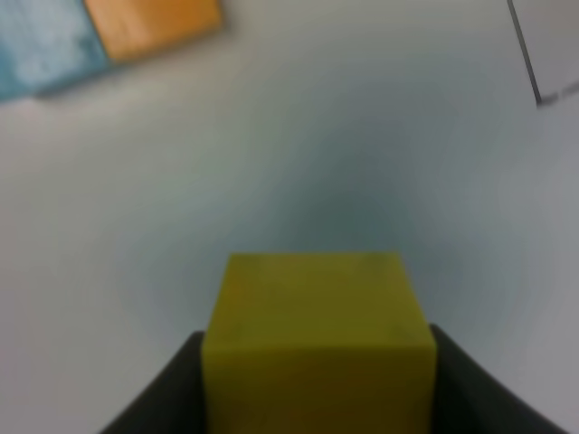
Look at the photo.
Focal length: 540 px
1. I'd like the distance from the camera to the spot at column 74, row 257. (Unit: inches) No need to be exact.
That's 9 in.
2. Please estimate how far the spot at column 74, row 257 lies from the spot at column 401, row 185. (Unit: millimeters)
I'd say 146 mm.
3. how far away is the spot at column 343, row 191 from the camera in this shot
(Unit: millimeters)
That's 244 mm.
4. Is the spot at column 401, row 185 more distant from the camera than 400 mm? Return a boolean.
False
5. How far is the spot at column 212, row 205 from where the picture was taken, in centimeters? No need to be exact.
Around 24 cm.
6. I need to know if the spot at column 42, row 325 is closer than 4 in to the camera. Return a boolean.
False
